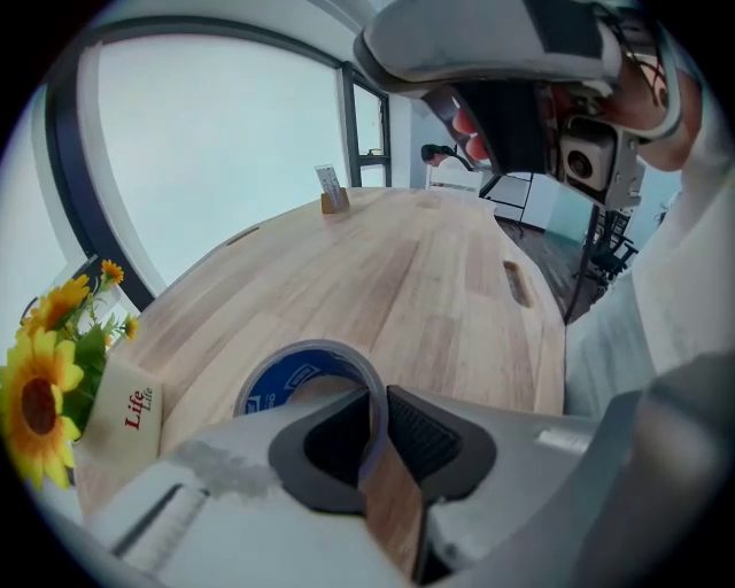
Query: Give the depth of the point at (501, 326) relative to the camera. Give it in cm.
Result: approximately 15.4 cm
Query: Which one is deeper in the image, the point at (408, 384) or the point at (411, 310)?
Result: the point at (411, 310)
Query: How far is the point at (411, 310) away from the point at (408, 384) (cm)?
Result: approximately 7.9 cm
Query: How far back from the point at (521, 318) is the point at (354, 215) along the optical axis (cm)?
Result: approximately 29.8 cm
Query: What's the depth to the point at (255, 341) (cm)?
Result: approximately 16.1 cm
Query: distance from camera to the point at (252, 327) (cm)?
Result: approximately 17.5 cm
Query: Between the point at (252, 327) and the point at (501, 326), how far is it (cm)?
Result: approximately 27.3 cm
